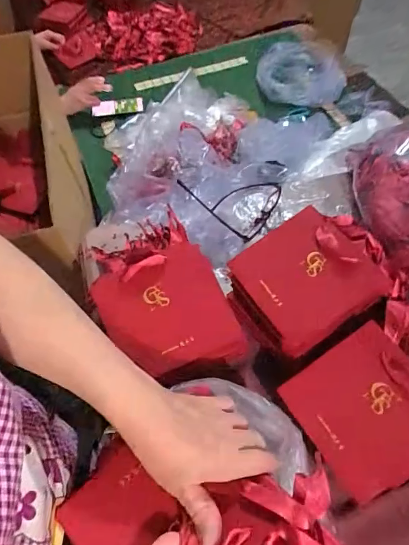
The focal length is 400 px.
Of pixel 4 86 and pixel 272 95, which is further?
pixel 272 95

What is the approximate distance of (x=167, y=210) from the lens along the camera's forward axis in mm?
637

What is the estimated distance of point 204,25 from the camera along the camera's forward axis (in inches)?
57.14

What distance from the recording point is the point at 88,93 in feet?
3.92

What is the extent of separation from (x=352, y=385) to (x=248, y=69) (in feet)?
3.73

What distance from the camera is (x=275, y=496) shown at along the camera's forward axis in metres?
0.32

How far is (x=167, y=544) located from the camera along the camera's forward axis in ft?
0.99

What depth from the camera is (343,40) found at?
1.89 metres

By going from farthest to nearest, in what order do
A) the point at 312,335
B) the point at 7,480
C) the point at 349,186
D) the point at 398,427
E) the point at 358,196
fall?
the point at 349,186, the point at 358,196, the point at 312,335, the point at 398,427, the point at 7,480

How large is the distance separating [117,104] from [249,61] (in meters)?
0.45

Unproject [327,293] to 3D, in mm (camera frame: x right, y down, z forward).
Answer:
(145, 24, 469)

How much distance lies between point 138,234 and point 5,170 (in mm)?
500

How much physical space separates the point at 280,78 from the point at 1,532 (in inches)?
51.62

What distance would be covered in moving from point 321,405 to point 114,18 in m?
1.65

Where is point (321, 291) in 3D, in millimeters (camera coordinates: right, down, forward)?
(139, 22, 473)

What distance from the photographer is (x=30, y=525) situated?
0.27m

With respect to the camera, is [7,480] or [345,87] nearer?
[7,480]

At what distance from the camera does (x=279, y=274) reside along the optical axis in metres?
0.49

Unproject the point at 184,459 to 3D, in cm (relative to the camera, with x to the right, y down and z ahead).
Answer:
(-1.6, 15.0, 31.8)

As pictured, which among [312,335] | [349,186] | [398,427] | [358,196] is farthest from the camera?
[349,186]

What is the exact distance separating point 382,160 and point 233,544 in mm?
511

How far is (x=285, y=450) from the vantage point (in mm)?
388

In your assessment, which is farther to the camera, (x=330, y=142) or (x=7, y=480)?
(x=330, y=142)
